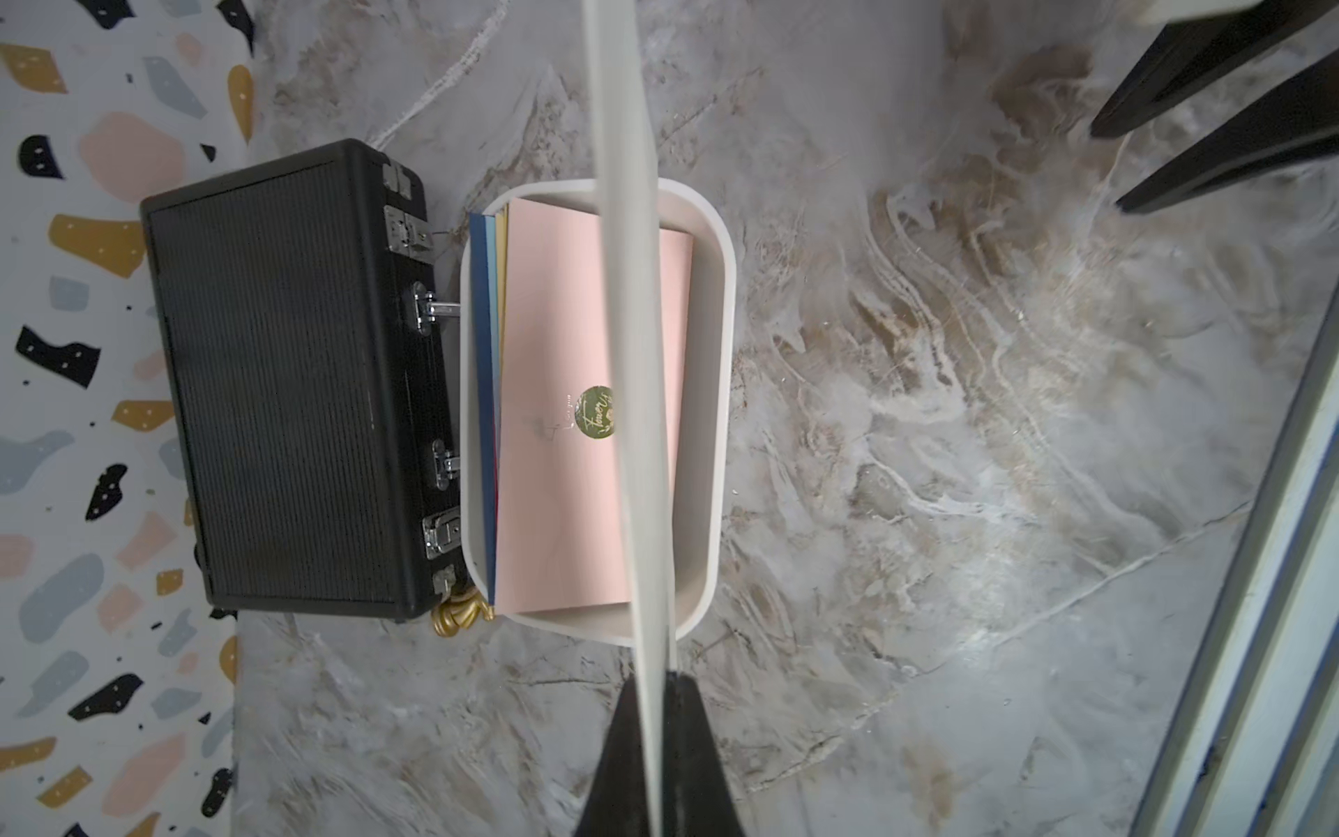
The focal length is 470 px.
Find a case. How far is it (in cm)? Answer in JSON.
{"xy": [290, 376], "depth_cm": 32.4}
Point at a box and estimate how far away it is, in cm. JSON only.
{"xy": [724, 362], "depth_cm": 24.8}
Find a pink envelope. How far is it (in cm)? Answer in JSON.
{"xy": [565, 506], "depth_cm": 28.4}
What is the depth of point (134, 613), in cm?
39.0
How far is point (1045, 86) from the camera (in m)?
0.252
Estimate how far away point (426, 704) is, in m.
0.401
